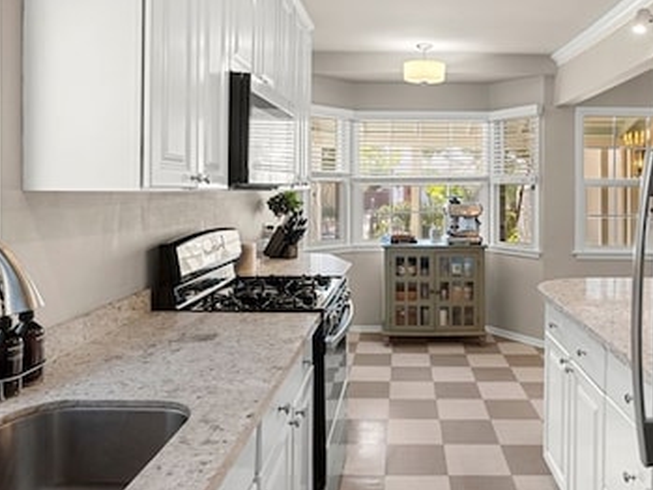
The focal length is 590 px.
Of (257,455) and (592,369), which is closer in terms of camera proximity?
(257,455)

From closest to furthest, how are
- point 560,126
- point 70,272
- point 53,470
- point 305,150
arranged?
1. point 53,470
2. point 70,272
3. point 305,150
4. point 560,126

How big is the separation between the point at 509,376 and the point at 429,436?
4.11 feet

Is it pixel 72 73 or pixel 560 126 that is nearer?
pixel 72 73

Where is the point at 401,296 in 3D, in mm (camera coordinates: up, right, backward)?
(-453, 695, -5384)

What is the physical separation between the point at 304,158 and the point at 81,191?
2.25m

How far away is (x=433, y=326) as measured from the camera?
5.35 m

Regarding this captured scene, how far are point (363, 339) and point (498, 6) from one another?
3197 mm

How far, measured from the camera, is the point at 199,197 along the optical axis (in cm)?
300

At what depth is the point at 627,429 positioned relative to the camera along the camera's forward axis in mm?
1699

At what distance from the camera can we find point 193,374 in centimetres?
159

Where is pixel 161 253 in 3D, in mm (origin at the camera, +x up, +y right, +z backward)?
(-22, -626, -2428)

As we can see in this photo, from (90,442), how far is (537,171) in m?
4.50

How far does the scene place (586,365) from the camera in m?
2.07

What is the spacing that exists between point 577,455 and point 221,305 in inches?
59.0

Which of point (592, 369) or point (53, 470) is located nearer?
point (53, 470)

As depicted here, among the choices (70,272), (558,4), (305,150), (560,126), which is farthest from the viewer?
(560,126)

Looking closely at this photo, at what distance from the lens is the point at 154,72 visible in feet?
5.26

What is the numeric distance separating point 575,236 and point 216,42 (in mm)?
3989

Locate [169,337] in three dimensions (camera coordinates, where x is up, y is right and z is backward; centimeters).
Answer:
(-28, -48, -199)

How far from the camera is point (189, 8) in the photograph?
1817 millimetres

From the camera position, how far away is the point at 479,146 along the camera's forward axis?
554 centimetres

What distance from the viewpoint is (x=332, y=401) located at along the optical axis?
256cm
